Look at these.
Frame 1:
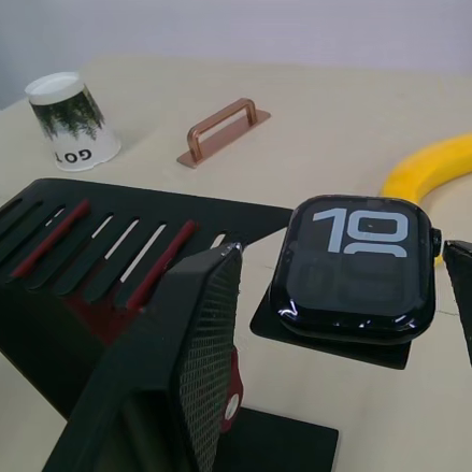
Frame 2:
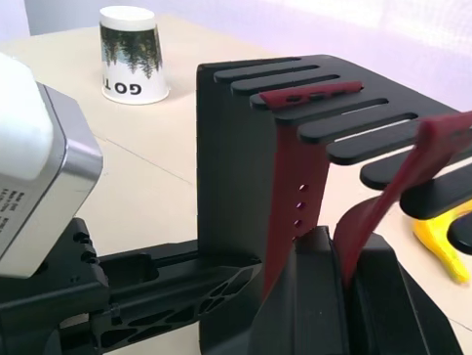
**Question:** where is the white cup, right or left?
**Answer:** left

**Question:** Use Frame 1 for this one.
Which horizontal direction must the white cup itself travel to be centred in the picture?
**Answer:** right

